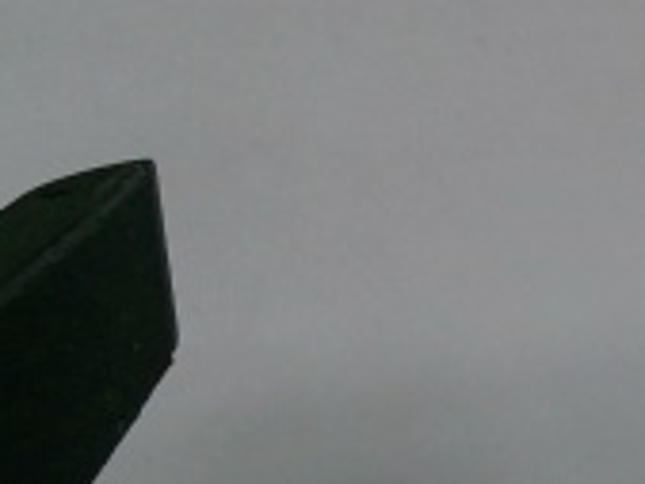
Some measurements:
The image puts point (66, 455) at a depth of 3.1 in.
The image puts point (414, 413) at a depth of 7.4 in.
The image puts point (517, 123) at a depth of 9.7 in.
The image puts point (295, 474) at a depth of 7.1 in.
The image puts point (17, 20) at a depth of 10.8 in.
